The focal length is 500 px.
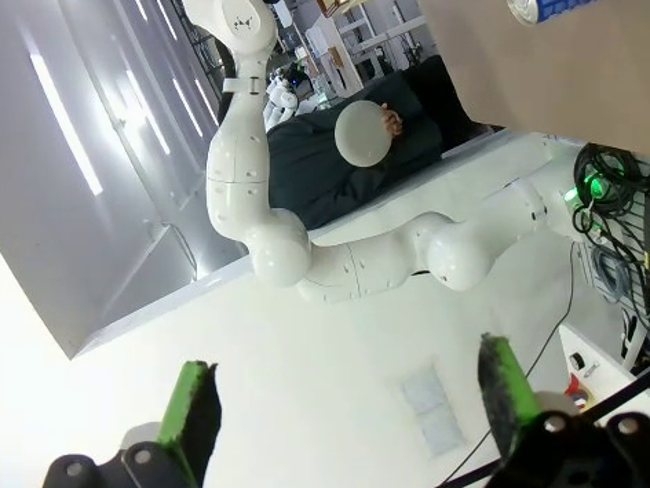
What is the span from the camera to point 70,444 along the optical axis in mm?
1906

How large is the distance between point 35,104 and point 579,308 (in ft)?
10.448

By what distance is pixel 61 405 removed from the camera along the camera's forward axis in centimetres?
189.0

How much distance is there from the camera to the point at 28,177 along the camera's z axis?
232.6 cm

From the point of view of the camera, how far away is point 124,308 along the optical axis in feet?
8.783

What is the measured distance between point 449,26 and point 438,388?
1288 mm

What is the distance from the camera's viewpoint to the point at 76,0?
401.5 cm

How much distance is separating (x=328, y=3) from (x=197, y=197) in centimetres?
417.8

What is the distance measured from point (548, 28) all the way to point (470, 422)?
156.8cm

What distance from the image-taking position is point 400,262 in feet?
3.162

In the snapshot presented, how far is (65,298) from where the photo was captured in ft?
7.071

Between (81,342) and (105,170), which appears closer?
(81,342)

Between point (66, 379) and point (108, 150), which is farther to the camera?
point (108, 150)

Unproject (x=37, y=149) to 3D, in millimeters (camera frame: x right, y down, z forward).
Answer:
(-1702, -537, 2544)

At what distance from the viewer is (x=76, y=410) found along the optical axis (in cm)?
189.0

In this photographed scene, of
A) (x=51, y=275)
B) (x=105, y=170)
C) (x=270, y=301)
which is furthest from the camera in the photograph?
(x=105, y=170)

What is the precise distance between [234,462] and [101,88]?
343.7 centimetres

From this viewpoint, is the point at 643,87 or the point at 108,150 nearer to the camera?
the point at 643,87

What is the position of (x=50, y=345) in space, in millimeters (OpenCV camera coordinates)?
(-1174, 437, 1858)

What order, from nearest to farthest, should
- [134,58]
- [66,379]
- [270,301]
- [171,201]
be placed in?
[270,301] → [66,379] → [171,201] → [134,58]

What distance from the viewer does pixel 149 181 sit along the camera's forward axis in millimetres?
4047

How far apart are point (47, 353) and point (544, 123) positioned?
203.3 centimetres

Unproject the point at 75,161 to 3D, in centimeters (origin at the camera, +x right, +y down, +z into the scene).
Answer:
(-167.0, -52.9, 297.4)
